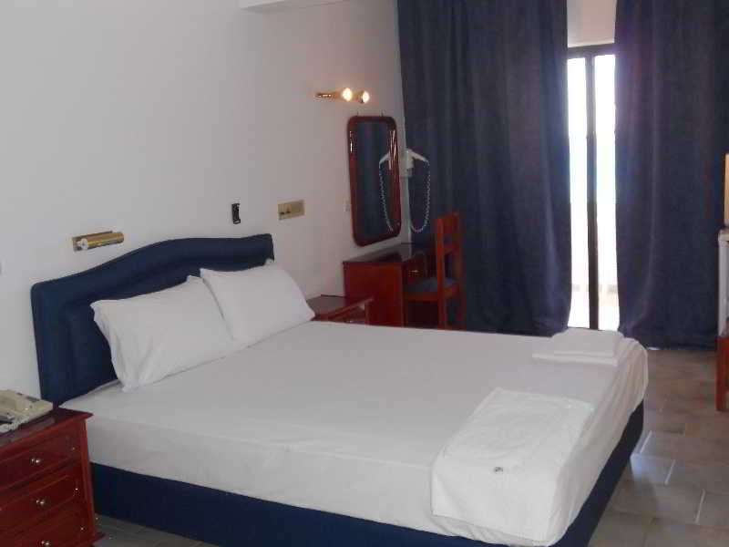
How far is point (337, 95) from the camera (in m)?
5.207
